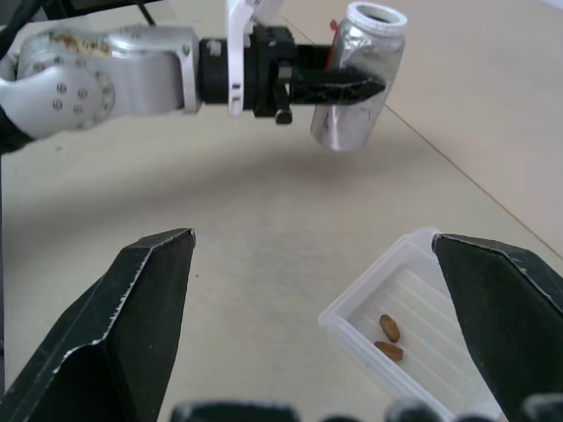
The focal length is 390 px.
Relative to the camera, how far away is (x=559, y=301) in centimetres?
6.3

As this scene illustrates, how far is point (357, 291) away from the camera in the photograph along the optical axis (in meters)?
0.280

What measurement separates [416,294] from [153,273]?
0.811 feet

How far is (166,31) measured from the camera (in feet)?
0.862

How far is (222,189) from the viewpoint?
35.8 centimetres

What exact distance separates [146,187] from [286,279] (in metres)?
0.163

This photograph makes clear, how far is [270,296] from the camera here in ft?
0.938

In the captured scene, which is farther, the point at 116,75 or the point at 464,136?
the point at 464,136

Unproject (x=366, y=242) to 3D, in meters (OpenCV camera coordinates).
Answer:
(0.069, 0.026, 0.316)

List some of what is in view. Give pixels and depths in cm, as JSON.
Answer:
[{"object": "jar", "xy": [364, 67], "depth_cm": 27.7}, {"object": "box", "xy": [367, 290], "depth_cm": 28.5}]

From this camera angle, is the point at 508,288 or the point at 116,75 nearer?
the point at 508,288

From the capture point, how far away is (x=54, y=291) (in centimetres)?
29.2

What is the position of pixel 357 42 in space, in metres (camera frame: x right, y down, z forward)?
(0.053, -0.117, 0.267)

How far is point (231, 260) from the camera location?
1.010 ft

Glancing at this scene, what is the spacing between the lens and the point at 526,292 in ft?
0.222

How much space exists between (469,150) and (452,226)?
0.108 m

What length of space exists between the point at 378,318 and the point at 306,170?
0.157m

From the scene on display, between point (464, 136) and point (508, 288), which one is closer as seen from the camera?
point (508, 288)
